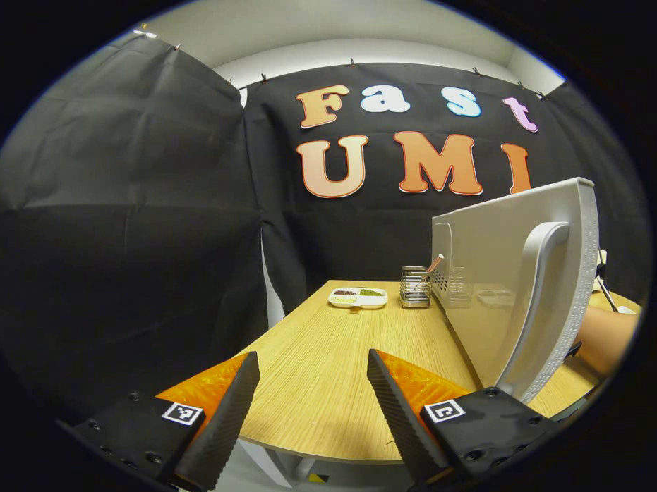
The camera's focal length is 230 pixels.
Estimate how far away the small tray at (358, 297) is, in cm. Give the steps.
True size ≈ 16.9 cm
Edge pixels: (328, 297), (387, 298)
Apparent size = √((387 − 328)² + (298 − 297)²) = 59 px
Depth = focal length × true size / apparent size = 230 × 16.9 / 59 = 65.9 cm
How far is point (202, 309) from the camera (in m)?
0.694
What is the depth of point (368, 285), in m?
0.863
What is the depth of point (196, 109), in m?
0.634
